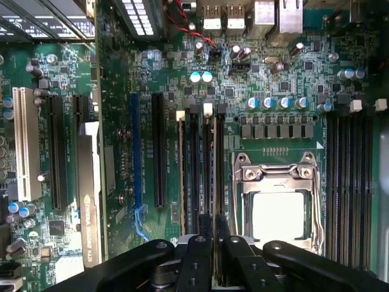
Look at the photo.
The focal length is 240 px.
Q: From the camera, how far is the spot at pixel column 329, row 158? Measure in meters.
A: About 0.199 meters.
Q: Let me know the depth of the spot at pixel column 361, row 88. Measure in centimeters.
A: About 20.0 centimeters.
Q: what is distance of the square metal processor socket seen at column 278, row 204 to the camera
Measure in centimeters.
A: About 19.4 centimeters.
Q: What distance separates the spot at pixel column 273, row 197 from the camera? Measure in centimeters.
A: About 19.4 centimeters.
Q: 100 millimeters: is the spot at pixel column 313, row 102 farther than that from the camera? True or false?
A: True.
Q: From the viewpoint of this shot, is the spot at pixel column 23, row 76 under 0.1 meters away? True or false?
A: False.
